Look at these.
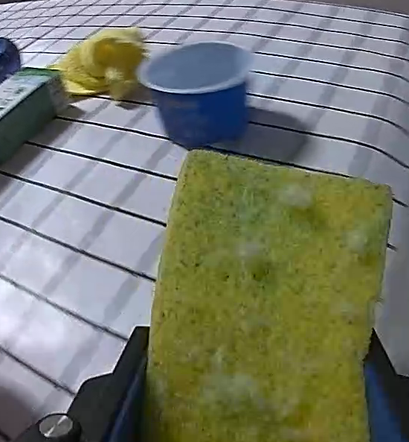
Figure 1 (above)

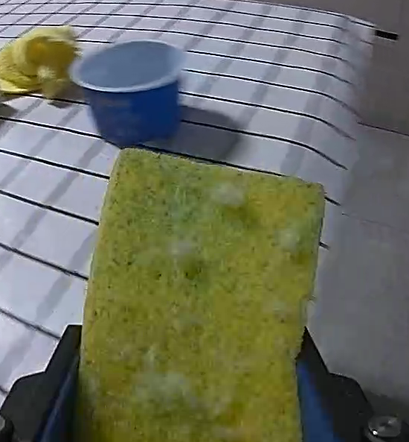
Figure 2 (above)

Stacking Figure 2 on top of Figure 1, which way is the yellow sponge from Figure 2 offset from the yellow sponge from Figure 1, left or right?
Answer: left
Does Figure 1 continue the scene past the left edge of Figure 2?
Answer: yes
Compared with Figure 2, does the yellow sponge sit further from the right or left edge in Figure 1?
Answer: left
